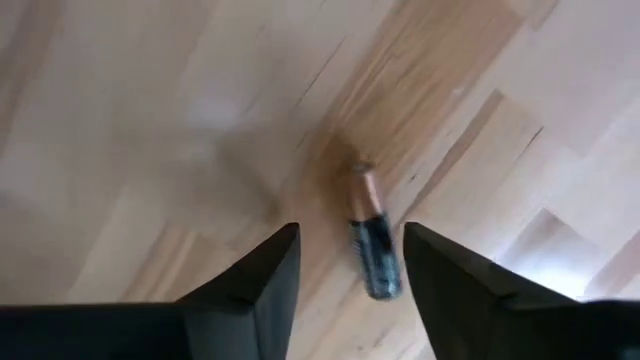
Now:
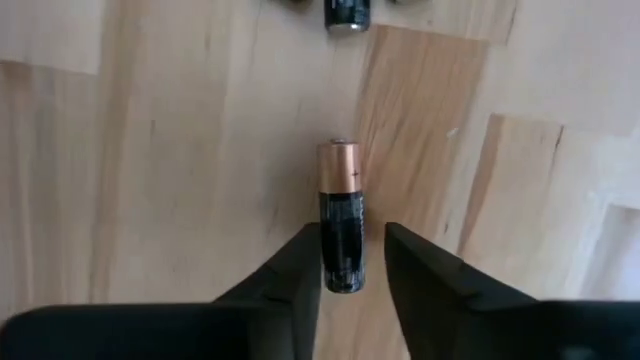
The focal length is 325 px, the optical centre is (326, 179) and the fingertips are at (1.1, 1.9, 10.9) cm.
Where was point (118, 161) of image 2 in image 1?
out of view
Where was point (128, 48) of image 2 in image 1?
out of view
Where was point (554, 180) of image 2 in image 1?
[515, 171]
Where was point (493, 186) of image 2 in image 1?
[467, 156]
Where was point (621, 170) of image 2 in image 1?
[564, 184]
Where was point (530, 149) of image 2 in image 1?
[510, 135]
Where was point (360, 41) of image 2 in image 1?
out of view
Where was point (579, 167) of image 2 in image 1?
[537, 168]
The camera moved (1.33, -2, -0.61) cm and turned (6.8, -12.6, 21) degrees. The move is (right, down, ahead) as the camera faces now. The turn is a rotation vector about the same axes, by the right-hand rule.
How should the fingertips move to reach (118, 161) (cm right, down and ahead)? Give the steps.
Match in image 1: out of view, so can't triangulate
Depth ≈ 11.3 cm
Right of the camera = (x − centre x) × depth / focal length = (118 − 326) × 11.3 / 325 = -7.2 cm
Down from the camera = (y − centre y) × depth / focal length = (161 − 179) × 11.3 / 325 = -0.6 cm
Offset = (right, down, depth) − fingertips = (-7.2, -0.6, 11.3) − (1.1, 1.9, 10.9) = (-8.3, -2.5, 0.4) cm
Between the fingers? no
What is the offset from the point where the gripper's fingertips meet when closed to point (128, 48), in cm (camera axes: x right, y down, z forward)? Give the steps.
Match in image 1: out of view, so can't triangulate
Depth ≈ 10.7 cm
Right of the camera = (x − centre x) × depth / focal length = (128 − 326) × 10.7 / 325 = -6.5 cm
Down from the camera = (y − centre y) × depth / focal length = (48 − 179) × 10.7 / 325 = -4.3 cm
Offset = (right, down, depth) − fingertips = (-6.5, -4.3, 10.7) − (1.1, 1.9, 10.9) = (-7.6, -6.2, -0.2) cm
Between the fingers? no
